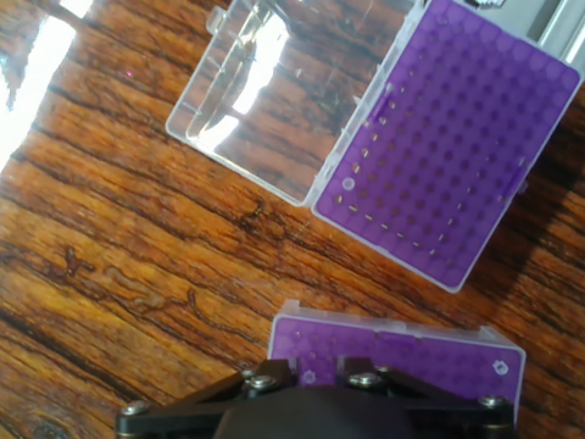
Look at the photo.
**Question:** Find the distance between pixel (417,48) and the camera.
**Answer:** around 0.258 metres

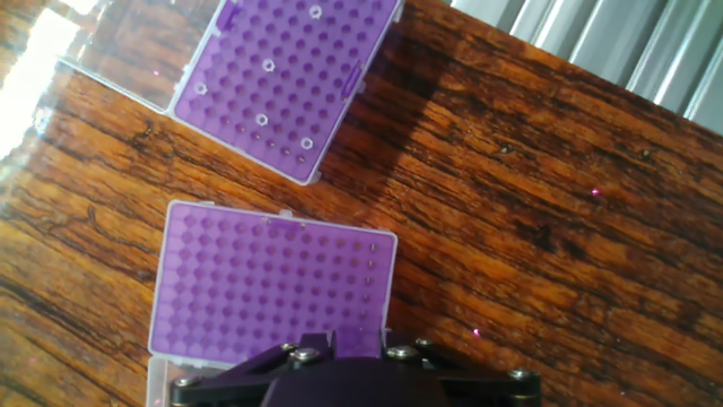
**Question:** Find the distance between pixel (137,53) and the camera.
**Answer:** around 0.314 metres

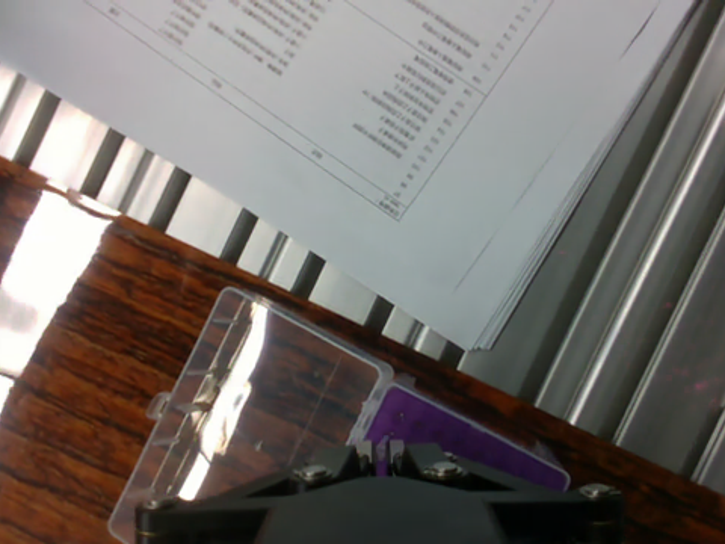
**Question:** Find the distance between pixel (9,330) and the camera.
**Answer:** around 0.354 metres

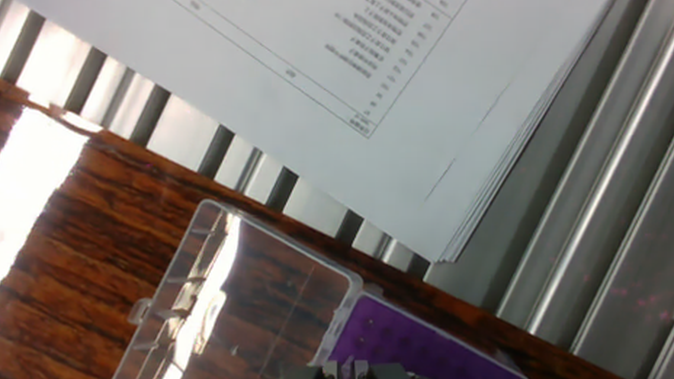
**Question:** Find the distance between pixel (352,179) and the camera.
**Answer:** around 0.331 metres

